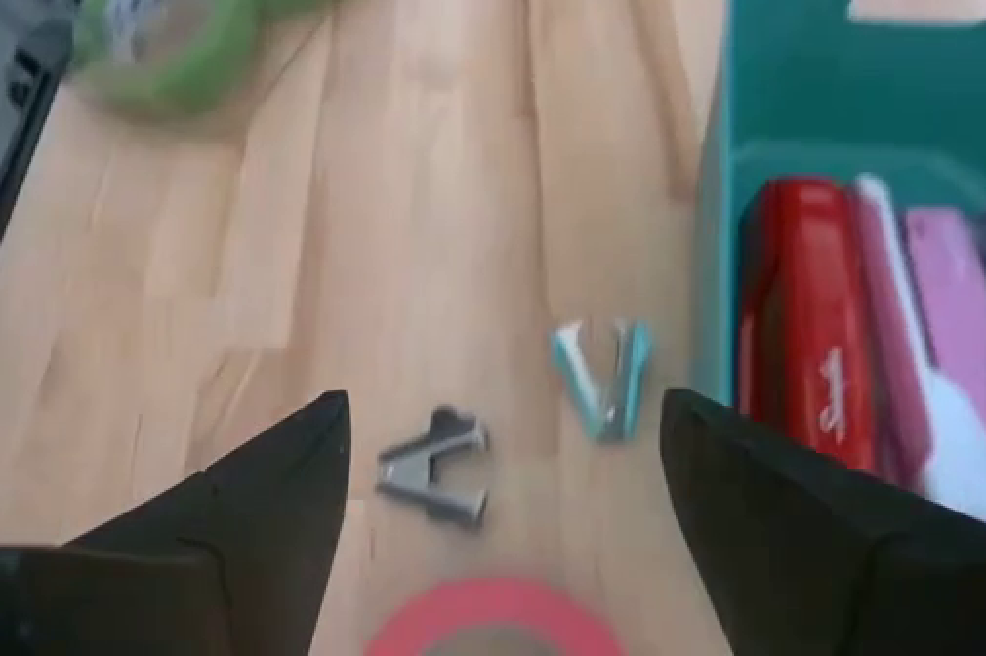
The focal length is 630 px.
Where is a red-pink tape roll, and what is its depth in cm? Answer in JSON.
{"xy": [477, 604], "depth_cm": 25.4}
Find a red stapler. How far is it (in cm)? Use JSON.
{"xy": [805, 369], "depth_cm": 24.4}
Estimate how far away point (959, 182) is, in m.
0.324
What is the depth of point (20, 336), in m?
0.361
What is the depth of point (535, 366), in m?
0.318
